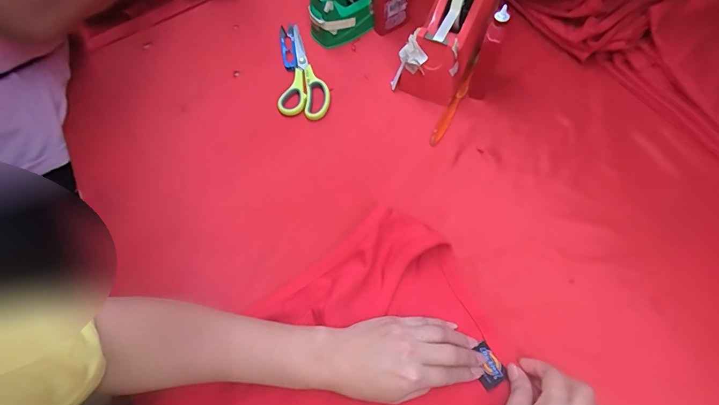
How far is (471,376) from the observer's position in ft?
1.19

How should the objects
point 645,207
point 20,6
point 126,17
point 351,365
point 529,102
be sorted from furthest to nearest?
point 126,17 > point 529,102 > point 645,207 > point 20,6 > point 351,365

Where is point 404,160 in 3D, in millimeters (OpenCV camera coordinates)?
(57, -54, 481)

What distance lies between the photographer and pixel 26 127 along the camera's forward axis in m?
0.49

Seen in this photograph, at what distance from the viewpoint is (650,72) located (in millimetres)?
503

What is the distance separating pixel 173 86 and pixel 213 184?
7.18 inches

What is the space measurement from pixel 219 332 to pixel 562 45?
577mm

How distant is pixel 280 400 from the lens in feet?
1.21

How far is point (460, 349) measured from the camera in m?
0.36

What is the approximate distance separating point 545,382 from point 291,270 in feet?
0.89

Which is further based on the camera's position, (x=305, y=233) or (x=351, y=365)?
(x=305, y=233)

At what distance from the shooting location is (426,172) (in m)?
0.47

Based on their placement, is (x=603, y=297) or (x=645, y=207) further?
(x=645, y=207)

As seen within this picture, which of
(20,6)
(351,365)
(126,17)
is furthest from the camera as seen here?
(126,17)

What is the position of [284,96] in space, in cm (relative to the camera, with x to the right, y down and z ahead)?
(-10.7, -15.0, 53.5)

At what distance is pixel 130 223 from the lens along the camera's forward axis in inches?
18.47

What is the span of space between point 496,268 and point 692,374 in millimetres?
202

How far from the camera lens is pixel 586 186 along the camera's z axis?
460 mm

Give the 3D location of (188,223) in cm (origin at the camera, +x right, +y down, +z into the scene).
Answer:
(-21.4, 2.6, 47.1)

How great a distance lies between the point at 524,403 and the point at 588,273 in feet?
0.55

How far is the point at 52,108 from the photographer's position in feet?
1.73

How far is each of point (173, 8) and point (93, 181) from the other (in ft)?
1.05

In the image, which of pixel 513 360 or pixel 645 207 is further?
pixel 645 207
